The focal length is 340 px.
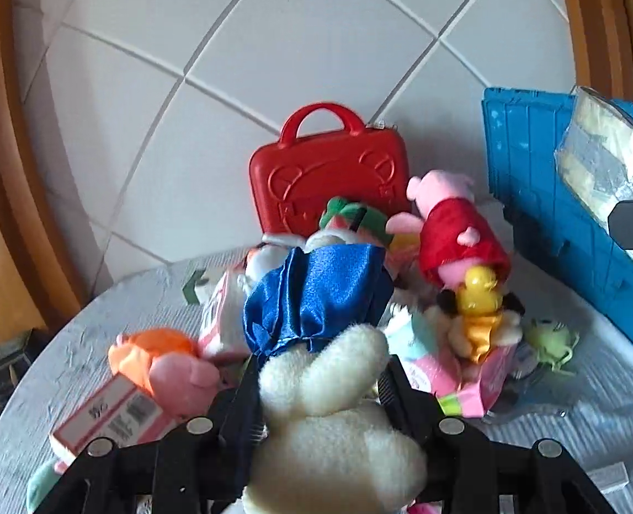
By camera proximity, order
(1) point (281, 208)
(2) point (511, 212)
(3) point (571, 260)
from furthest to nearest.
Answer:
1. (1) point (281, 208)
2. (2) point (511, 212)
3. (3) point (571, 260)

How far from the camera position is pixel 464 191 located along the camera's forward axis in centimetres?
40.6

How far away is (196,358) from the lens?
1.241 ft

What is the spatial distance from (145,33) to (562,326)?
933mm

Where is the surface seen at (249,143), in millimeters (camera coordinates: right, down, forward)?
(-150, -257, 727)

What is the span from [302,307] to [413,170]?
30.29 inches

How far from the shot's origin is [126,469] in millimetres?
60

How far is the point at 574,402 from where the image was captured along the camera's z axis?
0.892 feet

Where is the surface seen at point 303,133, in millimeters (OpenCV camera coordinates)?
(-29, -268, 700)

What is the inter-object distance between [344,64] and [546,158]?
0.49 metres

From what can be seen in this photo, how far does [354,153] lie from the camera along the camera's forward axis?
22.57 inches

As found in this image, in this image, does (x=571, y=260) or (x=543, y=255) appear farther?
(x=543, y=255)

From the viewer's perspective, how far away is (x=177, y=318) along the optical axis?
1.907ft

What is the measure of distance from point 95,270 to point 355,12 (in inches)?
36.61

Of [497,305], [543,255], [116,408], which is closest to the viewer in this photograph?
[116,408]

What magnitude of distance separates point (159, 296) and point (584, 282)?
30.54 inches

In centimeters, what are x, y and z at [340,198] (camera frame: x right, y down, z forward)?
(4.2, -10.3, 59.1)

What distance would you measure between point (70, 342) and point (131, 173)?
413mm

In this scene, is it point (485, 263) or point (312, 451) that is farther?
point (485, 263)

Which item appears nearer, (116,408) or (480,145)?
(116,408)

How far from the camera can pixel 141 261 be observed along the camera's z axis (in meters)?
0.81

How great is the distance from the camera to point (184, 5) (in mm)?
562

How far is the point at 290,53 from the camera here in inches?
25.52
